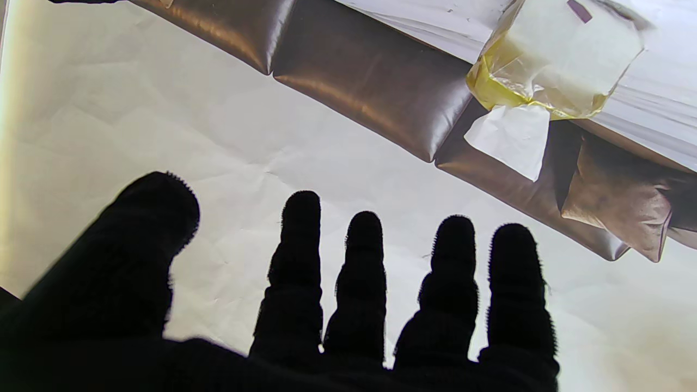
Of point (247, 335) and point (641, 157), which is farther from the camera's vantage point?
point (247, 335)

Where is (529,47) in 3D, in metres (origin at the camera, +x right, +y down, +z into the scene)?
(0.135, -0.113, 0.217)

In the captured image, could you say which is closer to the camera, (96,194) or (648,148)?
(648,148)

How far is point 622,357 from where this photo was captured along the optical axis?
1.963ft

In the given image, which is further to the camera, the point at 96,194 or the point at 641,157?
the point at 96,194

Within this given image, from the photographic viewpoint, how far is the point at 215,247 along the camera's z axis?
0.744m

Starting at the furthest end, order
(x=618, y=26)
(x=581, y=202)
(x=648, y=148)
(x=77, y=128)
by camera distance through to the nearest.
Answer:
1. (x=77, y=128)
2. (x=581, y=202)
3. (x=648, y=148)
4. (x=618, y=26)

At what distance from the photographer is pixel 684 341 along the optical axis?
0.549m

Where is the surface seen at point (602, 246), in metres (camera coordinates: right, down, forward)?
(0.506, 0.090, 0.579)

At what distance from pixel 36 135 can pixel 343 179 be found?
0.827 meters

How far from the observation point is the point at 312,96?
614mm

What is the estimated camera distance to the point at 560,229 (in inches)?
23.11

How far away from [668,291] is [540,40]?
64.1 cm

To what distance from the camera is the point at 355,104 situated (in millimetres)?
601

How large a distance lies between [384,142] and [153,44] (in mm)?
559

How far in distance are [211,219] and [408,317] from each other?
1.728ft

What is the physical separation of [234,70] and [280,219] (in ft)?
1.114

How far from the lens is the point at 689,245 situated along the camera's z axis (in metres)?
0.520

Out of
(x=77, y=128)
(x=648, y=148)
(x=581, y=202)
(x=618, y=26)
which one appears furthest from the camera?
(x=77, y=128)

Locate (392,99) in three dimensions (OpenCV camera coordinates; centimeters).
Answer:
(9.4, -20.1, 58.6)

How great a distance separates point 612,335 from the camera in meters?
0.599

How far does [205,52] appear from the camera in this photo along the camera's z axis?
2.097 feet

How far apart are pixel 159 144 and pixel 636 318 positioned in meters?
1.089
